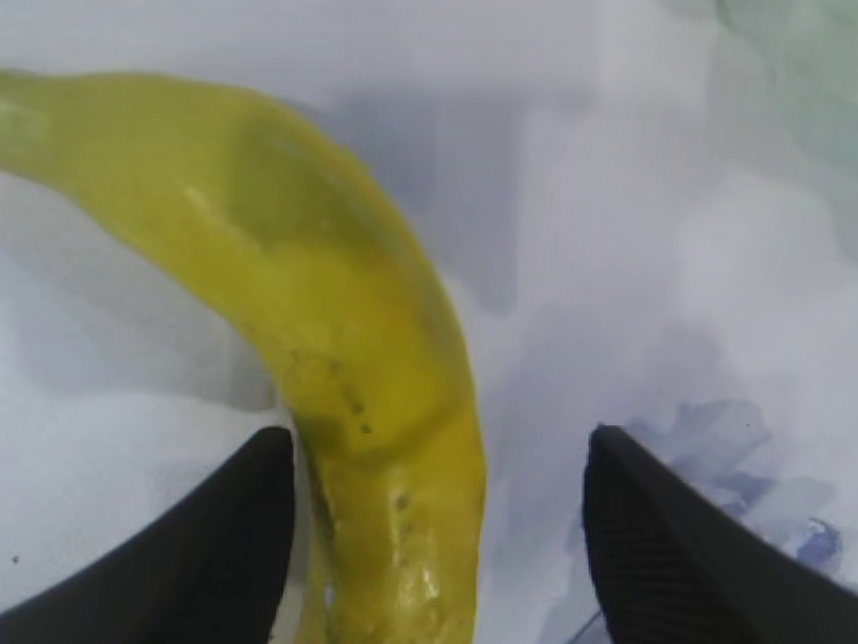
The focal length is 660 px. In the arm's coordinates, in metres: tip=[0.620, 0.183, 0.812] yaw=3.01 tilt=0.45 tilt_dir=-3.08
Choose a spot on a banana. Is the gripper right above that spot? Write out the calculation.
Banana: at (334, 309)
Where the gripper would land: (442, 474)
Gap right in the picture ≈ -0.021 m
Gap up in the picture ≈ 0.035 m
Picture right, in the arm's axes = (cos(yaw), sin(yaw)) = (cos(3.01), sin(3.01)) = (-0.991, 0.131)
Picture up, in the arm's axes = (-sin(yaw), cos(yaw)) = (-0.131, -0.991)
Move = gap right × picture right + gap up × picture up = -0.021 × (-0.991, 0.131) + 0.035 × (-0.131, -0.991) = (0.016, -0.037) m
New position = tip + move = (0.620, 0.183) + (0.016, -0.037) = (0.636, 0.146) m
Distance to move = √(0.016² + (-0.037)²) = 0.040 m
Lined up (within 0.02 m)? 0.040 ≥ 0.02, so no
